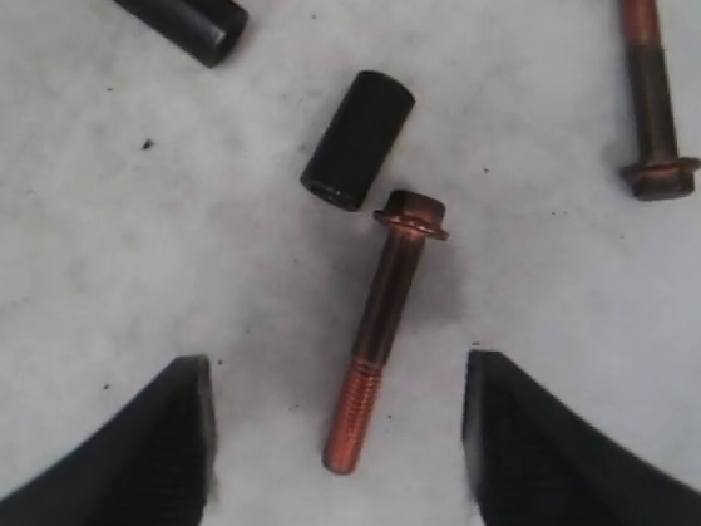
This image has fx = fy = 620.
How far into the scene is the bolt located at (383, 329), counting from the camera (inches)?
Around 7.1 in

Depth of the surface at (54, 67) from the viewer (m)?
Around 0.177 m

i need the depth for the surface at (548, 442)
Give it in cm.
Around 8.6 cm

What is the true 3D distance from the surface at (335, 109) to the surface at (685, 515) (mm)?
Around 153 mm

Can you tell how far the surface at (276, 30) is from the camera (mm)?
Around 194 mm

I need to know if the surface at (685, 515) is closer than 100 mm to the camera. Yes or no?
Yes

